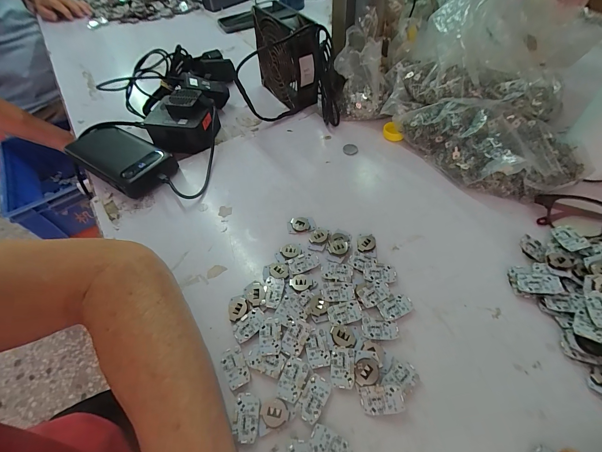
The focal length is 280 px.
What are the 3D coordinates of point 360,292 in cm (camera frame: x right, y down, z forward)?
(5.3, 5.9, 25.0)

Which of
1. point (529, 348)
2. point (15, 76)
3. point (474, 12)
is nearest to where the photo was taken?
point (529, 348)

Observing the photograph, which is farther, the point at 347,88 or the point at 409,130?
the point at 347,88

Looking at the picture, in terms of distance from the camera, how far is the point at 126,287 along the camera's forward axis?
0.209 m

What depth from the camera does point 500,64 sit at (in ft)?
1.120

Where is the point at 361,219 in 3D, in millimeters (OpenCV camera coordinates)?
(66, -7, 309)

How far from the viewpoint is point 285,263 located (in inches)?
10.78

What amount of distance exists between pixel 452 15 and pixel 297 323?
41.7 cm

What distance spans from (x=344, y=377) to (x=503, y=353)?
0.128 metres

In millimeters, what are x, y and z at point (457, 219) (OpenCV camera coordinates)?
(166, -7, 301)

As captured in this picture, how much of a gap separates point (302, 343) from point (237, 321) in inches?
2.32

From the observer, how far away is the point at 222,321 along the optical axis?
24.7cm

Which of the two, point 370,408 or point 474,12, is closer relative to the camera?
point 370,408

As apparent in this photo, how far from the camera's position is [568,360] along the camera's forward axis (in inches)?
8.51

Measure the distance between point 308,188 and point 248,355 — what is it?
195 mm

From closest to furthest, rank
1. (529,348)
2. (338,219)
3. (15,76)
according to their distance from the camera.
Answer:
(529,348), (338,219), (15,76)

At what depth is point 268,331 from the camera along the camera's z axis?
235mm

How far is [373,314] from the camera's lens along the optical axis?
9.46 inches

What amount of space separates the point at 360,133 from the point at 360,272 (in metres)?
0.216

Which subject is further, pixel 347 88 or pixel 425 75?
pixel 347 88

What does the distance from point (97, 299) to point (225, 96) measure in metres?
0.367

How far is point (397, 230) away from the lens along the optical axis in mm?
295

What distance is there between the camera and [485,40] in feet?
1.151
